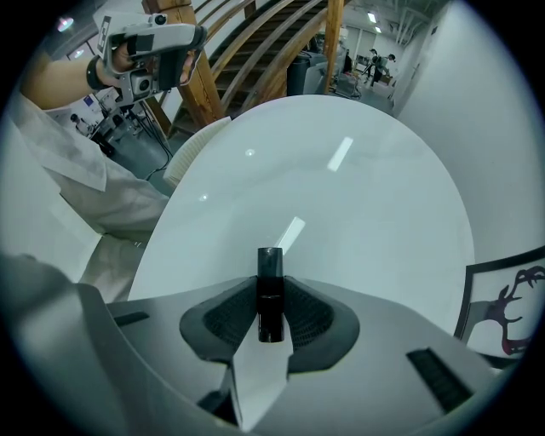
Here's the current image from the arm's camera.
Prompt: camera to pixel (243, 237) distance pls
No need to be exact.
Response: About 12 cm.

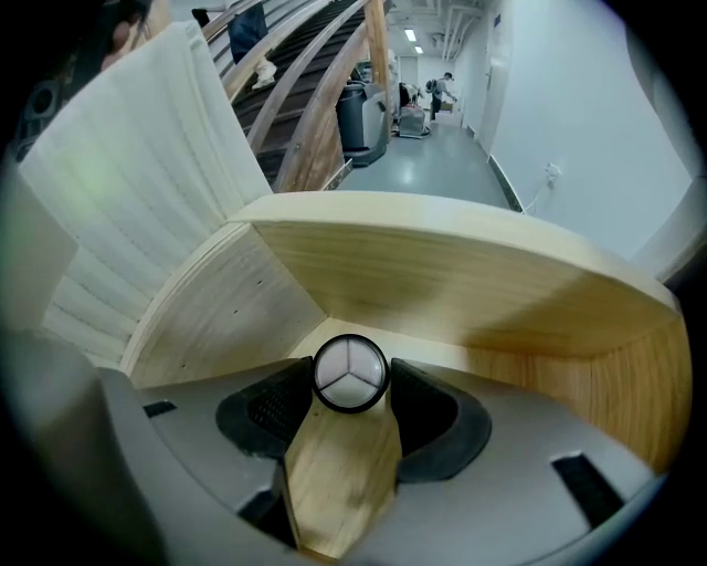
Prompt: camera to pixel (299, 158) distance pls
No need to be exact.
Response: About 75 cm.

